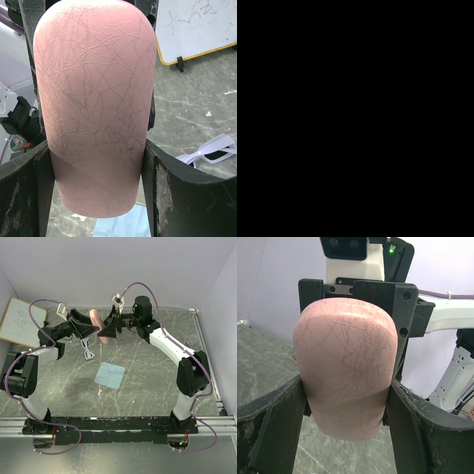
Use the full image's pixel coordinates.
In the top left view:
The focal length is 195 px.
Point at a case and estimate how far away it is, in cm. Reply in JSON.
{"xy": [94, 98], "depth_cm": 9.5}
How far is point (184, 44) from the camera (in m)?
0.518
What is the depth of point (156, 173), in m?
0.099
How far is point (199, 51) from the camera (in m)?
0.507
